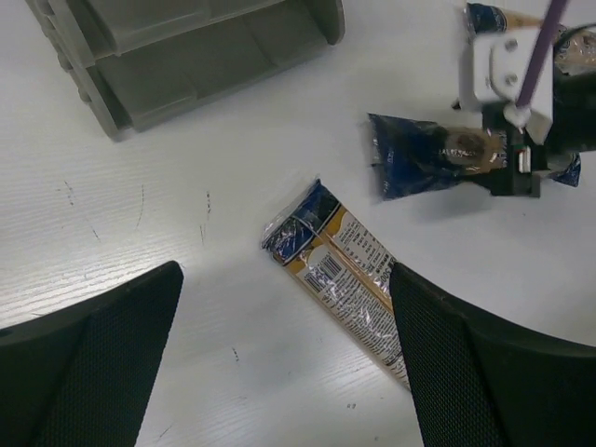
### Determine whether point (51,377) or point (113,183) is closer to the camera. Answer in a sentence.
Comparing how far point (51,377) and point (113,183) are from the camera, the nearer is point (51,377).

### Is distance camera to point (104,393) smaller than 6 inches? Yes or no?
yes

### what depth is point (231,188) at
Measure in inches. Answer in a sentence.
The depth of point (231,188) is 12.9 inches.

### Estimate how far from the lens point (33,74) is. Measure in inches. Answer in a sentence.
Point (33,74) lies at roughly 11.4 inches from the camera.

